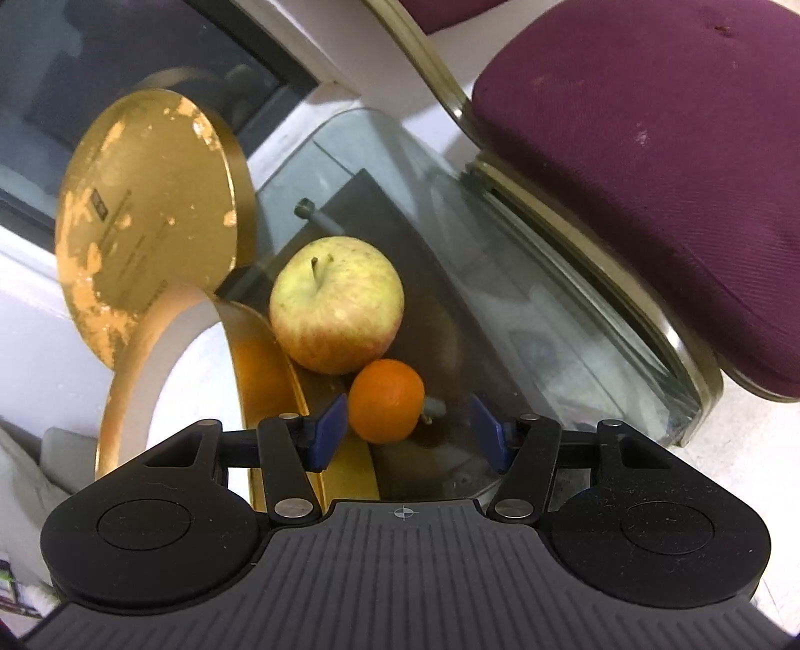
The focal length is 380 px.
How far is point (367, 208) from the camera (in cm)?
37.9
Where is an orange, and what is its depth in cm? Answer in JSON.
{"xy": [387, 393], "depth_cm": 17.3}
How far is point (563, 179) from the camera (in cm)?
21.6
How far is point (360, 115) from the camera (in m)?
0.427
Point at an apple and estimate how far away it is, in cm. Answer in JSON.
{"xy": [337, 299], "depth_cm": 18.2}
